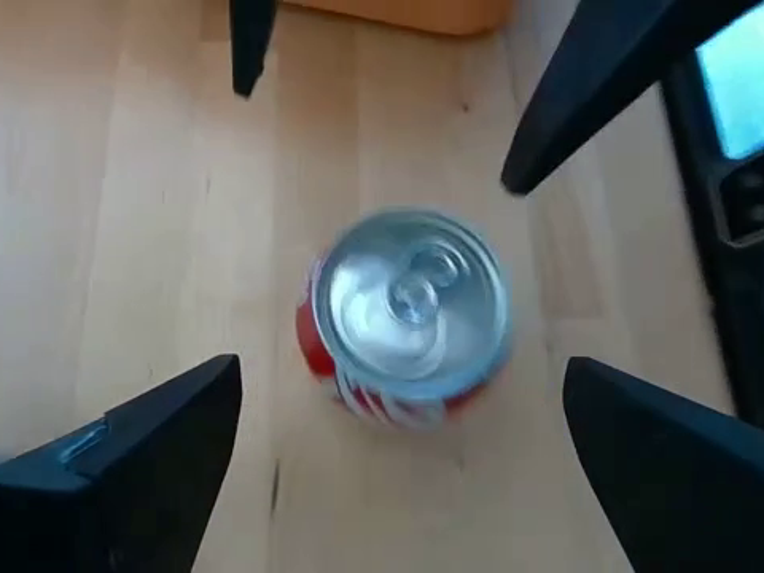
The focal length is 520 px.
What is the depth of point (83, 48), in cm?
30.4
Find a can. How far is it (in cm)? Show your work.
Position in the image: (403, 319)
Endpoints: (331, 393), (483, 241)
Size in pixels = √((483 − 331)² + (393 − 241)²) = 215 px
Real size ≈ 6.0 cm
Depth = focal length × real size ÷ size in pixels = 520 × 6.0 ÷ 215 = 14.5 cm
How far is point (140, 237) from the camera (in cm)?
27.0
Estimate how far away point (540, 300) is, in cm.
26.8
